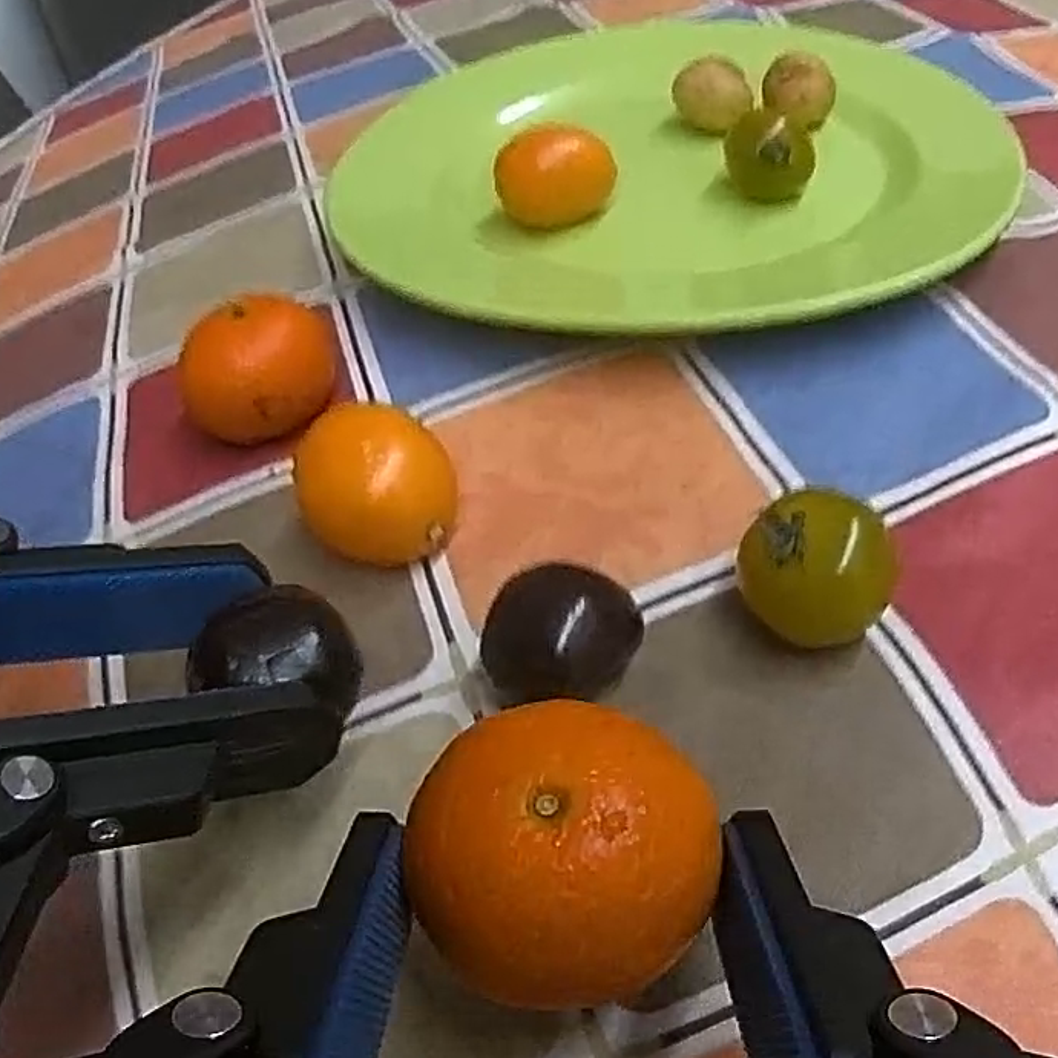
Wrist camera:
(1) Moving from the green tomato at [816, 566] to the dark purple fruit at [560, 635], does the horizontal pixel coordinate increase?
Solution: No
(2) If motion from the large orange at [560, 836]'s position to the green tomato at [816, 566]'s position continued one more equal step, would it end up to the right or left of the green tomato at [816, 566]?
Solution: Right
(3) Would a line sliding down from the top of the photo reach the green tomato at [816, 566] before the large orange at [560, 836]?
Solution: Yes
